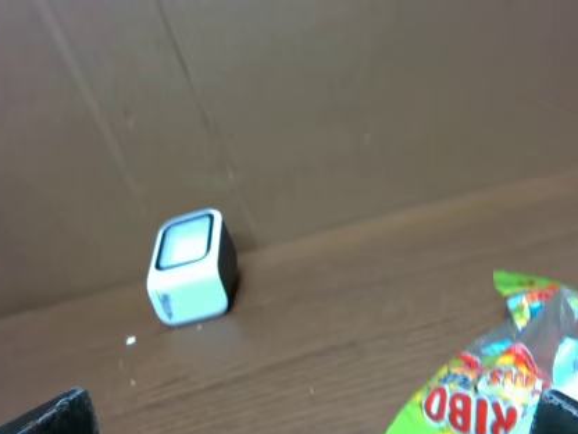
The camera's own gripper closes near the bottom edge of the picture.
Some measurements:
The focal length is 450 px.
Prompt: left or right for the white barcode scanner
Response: left

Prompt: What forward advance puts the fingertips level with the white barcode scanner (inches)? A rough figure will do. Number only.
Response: 15

